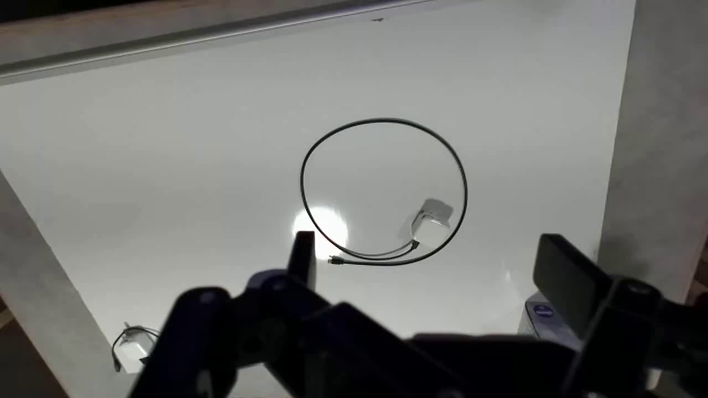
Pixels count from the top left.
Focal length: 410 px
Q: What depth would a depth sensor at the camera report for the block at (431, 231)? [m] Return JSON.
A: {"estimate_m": 0.607}
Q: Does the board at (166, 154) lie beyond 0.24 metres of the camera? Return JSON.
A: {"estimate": true}
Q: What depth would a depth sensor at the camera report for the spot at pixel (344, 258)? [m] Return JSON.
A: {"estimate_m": 0.679}
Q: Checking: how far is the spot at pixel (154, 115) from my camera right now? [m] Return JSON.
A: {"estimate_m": 0.572}
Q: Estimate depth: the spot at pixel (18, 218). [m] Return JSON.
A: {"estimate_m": 0.675}
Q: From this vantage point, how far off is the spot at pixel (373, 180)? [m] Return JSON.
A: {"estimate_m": 0.605}
